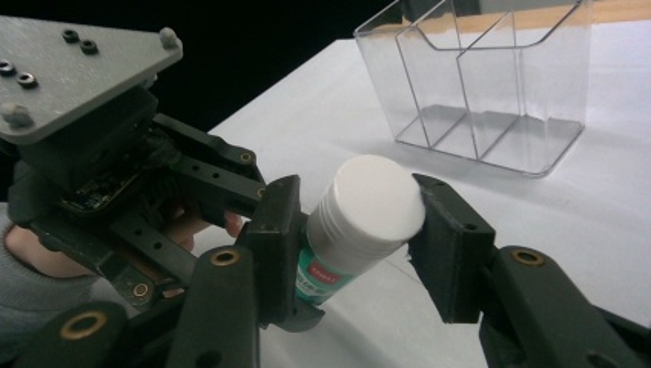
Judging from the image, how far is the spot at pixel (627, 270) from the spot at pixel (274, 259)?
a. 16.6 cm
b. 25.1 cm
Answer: a.
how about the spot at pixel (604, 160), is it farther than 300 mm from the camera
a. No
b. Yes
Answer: a.
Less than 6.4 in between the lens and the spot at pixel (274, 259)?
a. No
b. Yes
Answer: b.
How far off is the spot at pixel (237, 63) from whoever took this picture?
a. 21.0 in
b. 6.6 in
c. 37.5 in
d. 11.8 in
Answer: c.
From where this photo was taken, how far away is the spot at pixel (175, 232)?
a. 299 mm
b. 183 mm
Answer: b.
